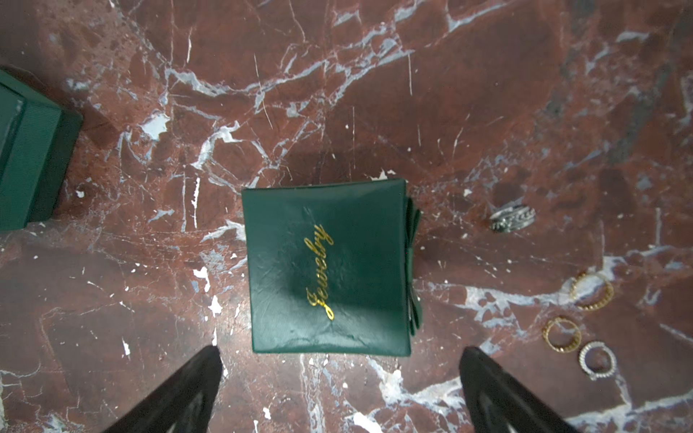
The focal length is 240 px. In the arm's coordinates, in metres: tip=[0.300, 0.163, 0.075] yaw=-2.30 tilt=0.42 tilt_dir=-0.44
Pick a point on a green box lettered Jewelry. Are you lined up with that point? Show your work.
Green box lettered Jewelry: pixel (325, 266)
Going straight down, the gripper lands at: (345, 323)
Gap right in the picture ≈ -0.010 m
Gap up in the picture ≈ 0.026 m
Picture right, in the arm's axes = (cos(yaw), sin(yaw)) = (cos(-2.30), sin(-2.30)) = (-0.666, -0.746)
Picture up, in the arm's axes = (-sin(yaw), cos(yaw)) = (0.746, -0.666)
Move = gap right × picture right + gap up × picture up = -0.010 × (-0.666, -0.746) + 0.026 × (0.746, -0.666) = (0.026, -0.010) m
Goal = tip + move = (0.300, 0.163) + (0.026, -0.010) = (0.326, 0.153) m
Distance to move = √(0.026² + (-0.010)²) = 0.028 m
Lined up (within 0.02 m)? 0.028 ≥ 0.02, so no
